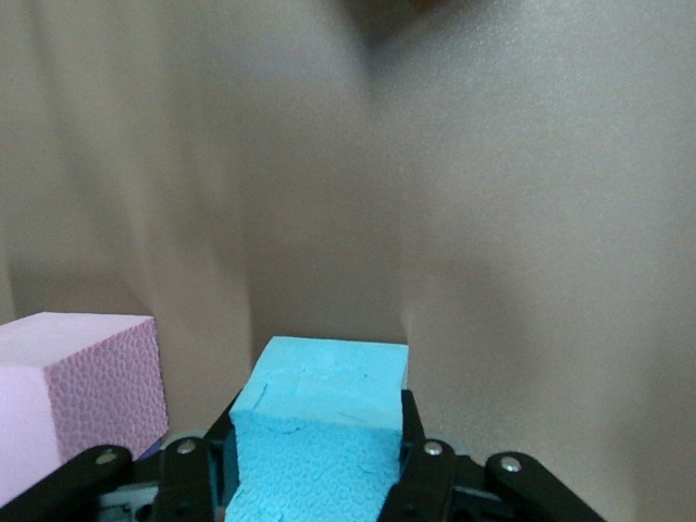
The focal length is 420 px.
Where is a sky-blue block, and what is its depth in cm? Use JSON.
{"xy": [315, 413], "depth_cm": 13.1}
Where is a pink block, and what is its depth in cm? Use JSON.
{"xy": [81, 380], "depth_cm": 15.4}
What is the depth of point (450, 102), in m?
0.16
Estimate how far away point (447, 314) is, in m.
0.17
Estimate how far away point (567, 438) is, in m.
0.17
